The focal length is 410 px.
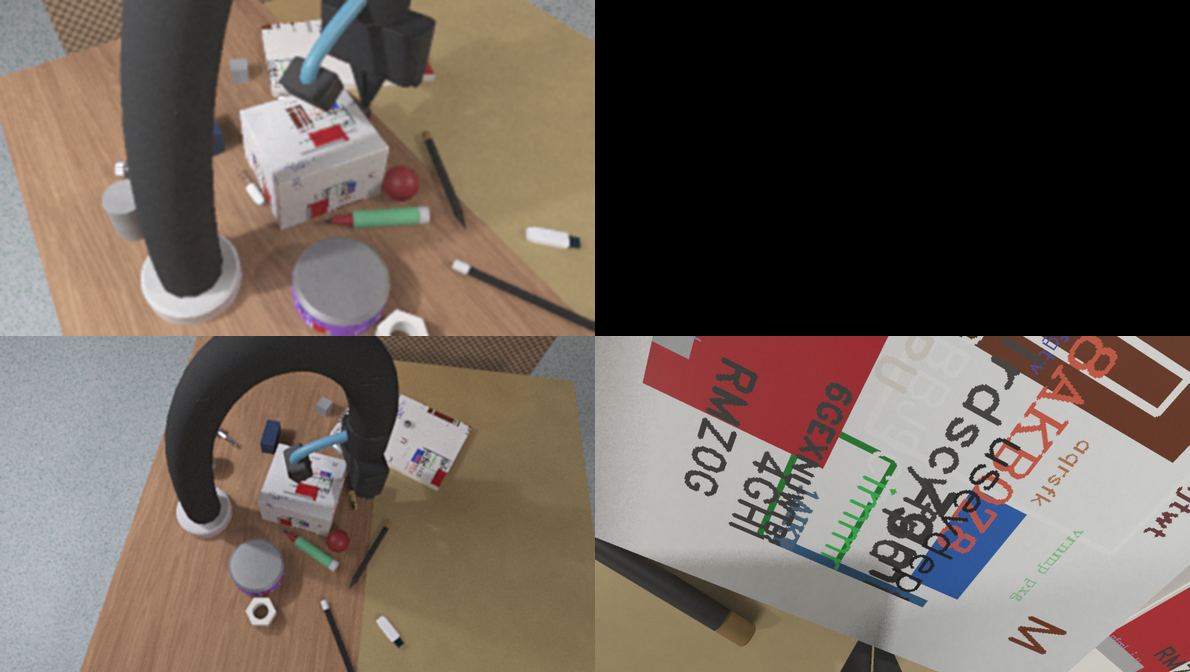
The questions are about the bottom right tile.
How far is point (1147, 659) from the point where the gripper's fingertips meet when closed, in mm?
124

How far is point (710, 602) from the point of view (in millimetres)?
164

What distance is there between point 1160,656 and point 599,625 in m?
0.235

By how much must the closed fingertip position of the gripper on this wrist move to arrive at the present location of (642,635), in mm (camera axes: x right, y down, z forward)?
(-106, 23, 76)

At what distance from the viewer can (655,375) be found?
0.053m

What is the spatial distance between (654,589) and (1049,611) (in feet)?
0.475

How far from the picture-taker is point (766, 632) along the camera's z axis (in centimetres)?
18.0

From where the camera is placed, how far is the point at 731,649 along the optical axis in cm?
18.6

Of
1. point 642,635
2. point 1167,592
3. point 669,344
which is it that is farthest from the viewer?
point 642,635

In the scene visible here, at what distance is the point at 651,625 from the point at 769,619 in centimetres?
5.3

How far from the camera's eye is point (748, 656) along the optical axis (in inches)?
7.39

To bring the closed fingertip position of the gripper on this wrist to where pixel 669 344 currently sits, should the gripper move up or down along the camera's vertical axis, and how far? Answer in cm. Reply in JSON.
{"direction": "up", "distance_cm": 5.5}

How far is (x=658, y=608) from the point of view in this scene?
175mm

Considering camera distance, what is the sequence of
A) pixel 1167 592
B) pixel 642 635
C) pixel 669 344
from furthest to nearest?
pixel 642 635
pixel 1167 592
pixel 669 344

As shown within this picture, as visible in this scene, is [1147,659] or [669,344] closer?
[669,344]

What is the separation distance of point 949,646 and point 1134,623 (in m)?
0.116

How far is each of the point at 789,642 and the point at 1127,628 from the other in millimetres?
138

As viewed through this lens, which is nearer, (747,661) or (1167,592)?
(1167,592)

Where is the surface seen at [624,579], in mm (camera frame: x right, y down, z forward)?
(-108, 31, 167)

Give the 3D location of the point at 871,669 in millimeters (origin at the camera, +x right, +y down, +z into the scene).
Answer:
(-9, 76, 190)

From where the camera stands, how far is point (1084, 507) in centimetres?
6.0

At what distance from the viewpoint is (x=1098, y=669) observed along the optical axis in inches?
6.65

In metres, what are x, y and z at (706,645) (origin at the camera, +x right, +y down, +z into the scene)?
(-0.083, 0.063, 0.185)

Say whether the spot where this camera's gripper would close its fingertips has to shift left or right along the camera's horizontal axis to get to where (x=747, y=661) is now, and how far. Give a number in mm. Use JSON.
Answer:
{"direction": "left", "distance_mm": 61}

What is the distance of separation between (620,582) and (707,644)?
0.146 ft

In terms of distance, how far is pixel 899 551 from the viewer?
0.065 m

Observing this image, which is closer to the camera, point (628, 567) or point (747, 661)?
point (628, 567)
